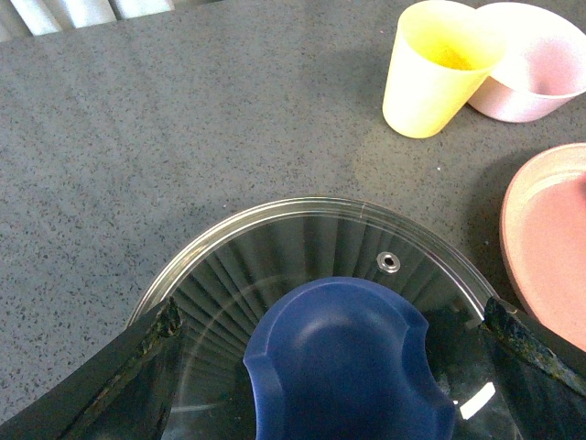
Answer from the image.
Need the farther of the surface at 535,379 and the knob at 348,367 from the camera. Tell me briefly.
=> The knob at 348,367 is further away.
How much is the distance from the surface at 385,331 to the knob at 348,367? Roughly is fine. Tell me briefly.
=> Close to 15 mm.
The surface at 535,379 to the surface at 191,23, how far? Roughly is fine. Tell me briefly.
=> Straight line: 416 mm.
